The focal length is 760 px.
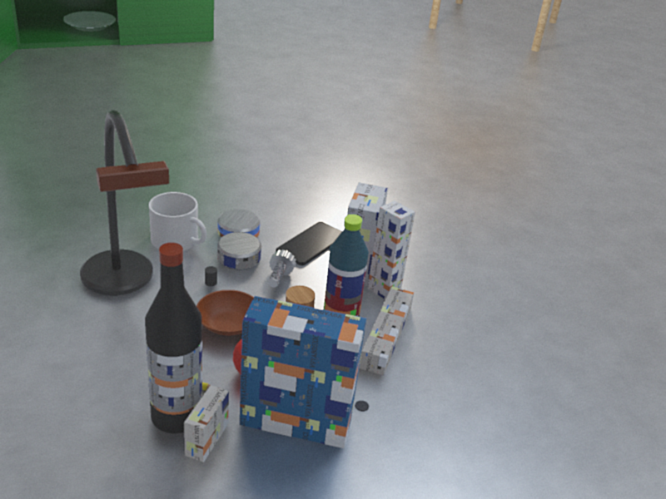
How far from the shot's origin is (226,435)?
111.0cm

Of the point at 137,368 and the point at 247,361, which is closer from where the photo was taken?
the point at 247,361

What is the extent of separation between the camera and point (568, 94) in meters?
2.353

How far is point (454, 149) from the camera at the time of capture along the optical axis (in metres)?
1.962

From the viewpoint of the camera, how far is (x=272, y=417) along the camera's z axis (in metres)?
1.103

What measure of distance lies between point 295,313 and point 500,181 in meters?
0.959

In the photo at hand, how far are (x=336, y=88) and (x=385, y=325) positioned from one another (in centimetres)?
111.4

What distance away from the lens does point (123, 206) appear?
1592 mm

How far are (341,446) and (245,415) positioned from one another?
0.148 metres

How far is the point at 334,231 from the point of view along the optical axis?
157.2 cm

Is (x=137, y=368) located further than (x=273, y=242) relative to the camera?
No

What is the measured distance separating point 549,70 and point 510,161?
2.433ft

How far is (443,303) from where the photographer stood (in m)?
1.417

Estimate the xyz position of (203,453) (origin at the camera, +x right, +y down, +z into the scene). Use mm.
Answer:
(-180, 284, 1055)

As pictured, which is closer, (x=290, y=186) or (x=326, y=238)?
(x=326, y=238)

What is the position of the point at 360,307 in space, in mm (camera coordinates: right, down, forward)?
(49, 102, 1342)

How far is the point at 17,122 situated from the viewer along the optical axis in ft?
6.105
